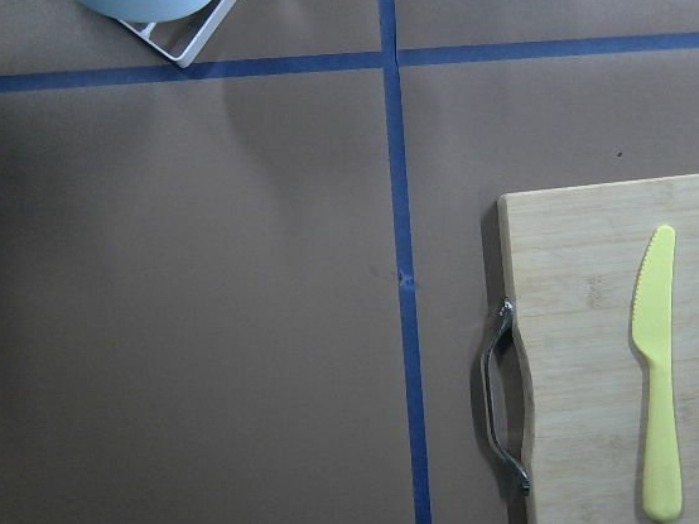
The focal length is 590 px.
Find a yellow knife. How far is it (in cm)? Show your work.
Location: (651, 323)
Edges: (651, 239), (660, 522)
Size in pixels = sqrt((660 - 651)**2 + (522 - 239)**2) = 283 px
Physical size ~ 16.4 cm
Distance from the camera = focal length * physical size / size in pixels = 590 * 16.4 / 283 = 34.2 cm
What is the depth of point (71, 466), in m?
0.34
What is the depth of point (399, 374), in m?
0.35
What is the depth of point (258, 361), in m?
0.35
